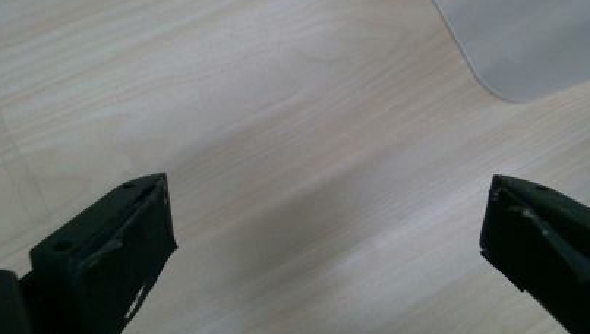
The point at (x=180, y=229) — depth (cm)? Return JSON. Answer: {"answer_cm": 15.7}
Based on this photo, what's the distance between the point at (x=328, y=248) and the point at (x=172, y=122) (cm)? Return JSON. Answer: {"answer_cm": 10.2}
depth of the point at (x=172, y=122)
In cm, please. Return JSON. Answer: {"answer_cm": 16.3}
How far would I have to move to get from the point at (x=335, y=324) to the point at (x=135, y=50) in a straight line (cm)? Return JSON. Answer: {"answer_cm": 17.4}
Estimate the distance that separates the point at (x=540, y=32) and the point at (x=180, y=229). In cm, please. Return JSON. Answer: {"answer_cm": 22.8}
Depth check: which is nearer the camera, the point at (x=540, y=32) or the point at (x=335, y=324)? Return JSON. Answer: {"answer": "point at (x=335, y=324)"}
